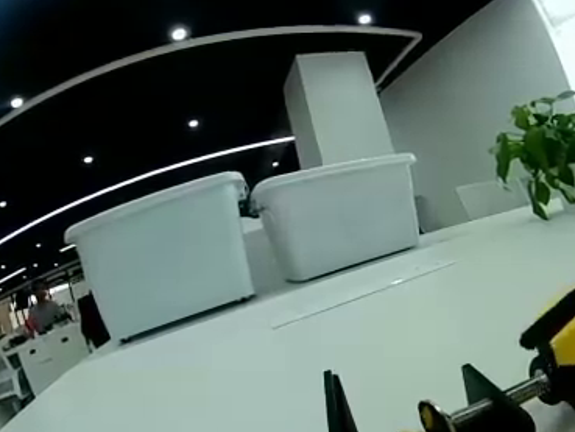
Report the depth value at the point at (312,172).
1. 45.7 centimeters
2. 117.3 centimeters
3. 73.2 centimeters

3

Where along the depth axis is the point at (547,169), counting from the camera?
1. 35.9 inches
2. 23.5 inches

2

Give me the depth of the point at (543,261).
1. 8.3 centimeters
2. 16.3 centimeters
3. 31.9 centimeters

3

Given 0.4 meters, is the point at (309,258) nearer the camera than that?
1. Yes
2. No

2

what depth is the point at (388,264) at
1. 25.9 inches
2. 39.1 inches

1

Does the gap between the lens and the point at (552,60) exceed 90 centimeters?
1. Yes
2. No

1

